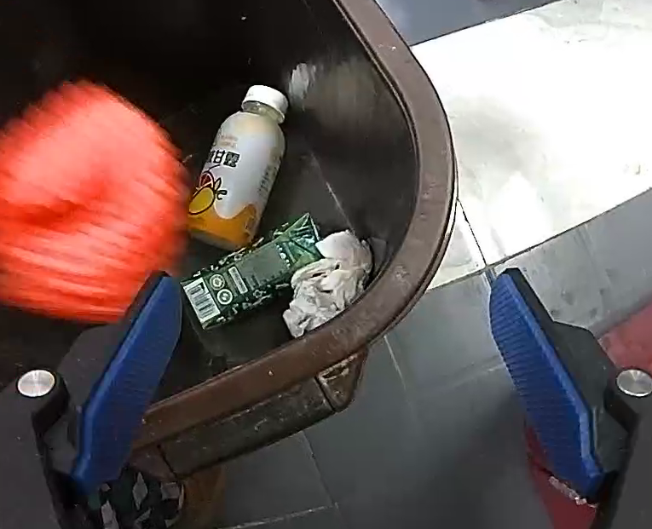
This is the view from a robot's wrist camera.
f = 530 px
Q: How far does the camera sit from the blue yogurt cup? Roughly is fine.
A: This photo doesn't show any blue yogurt cup.
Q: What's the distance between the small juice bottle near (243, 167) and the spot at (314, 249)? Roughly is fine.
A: Roughly 89 millimetres.
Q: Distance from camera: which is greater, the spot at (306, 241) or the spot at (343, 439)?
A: The farther one is the spot at (343, 439).
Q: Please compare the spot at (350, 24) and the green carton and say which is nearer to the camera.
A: The spot at (350, 24) is nearer.
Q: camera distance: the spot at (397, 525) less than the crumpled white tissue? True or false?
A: False
